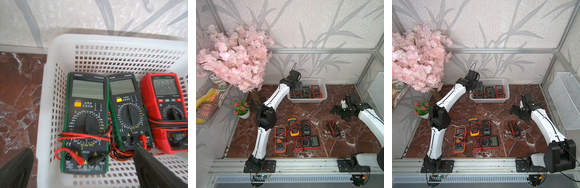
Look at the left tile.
Operator: Moving forward 10 centimetres along where it's aimed, does the hand stay short of the white perforated basket located at column 57, row 42?
Robot: yes
Operator: wrist camera vertical offset from the gripper's centerline to the white perforated basket located at column 57, row 42
Answer in cm.
Robot: up by 7.9
Operator: How far left/right must the TCP travel to sit in line with the white perforated basket located at column 57, row 42? Answer in cm.
Robot: left by 4.9
